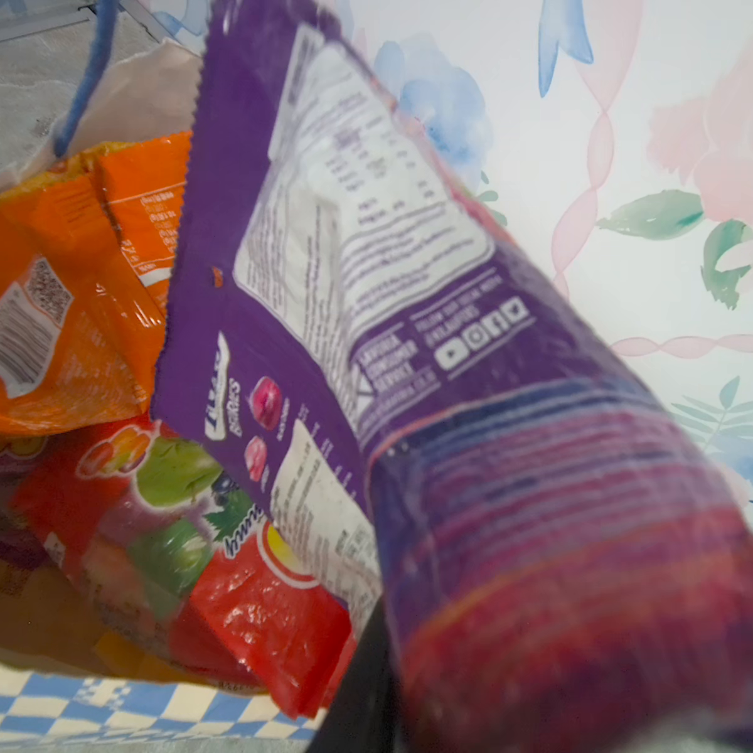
From the fingertips, the distance to the red fruit-printed snack pack located at (186, 568) comes to 11 centimeters.
The TCP, moving up or down in the tool frame to center on the purple pack located at (353, 268), needs to go 7 centimeters up.
Along the tool axis, the purple pack located at (353, 268) sits beyond the tool tip by 2 centimeters.
